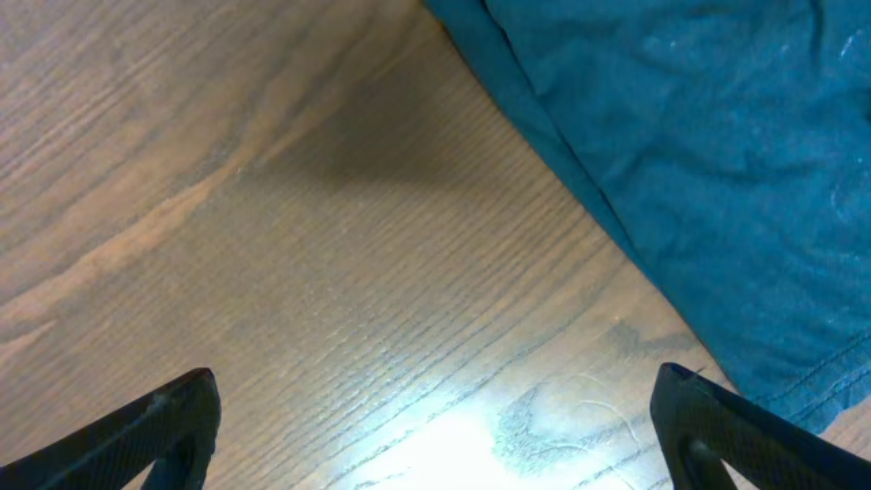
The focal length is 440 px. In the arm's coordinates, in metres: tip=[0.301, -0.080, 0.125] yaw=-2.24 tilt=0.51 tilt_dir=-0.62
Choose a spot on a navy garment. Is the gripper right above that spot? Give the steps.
Navy garment: at (687, 102)
Spot straight below the gripper: (440, 330)
Offset right in the image ≈ 0.129 m
Offset up in the image ≈ 0.119 m
Image right, in the arm's axes = (cos(yaw), sin(yaw)) = (cos(-2.24), sin(-2.24)) = (-0.620, -0.784)
Image up, in the arm's axes = (-sin(yaw), cos(yaw)) = (0.784, -0.620)
Move = offset right × image right + offset up × image up = 0.129 × (-0.620, -0.784) + 0.119 × (0.784, -0.620) = (0.013, -0.175) m
Target = tip + move = (0.301, -0.080) + (0.013, -0.175) = (0.314, -0.255) m
Length of the move = √(0.013² + (-0.175)²) = 0.175 m
Lined up (within 0.02 m)? 0.175 ≥ 0.02, so no
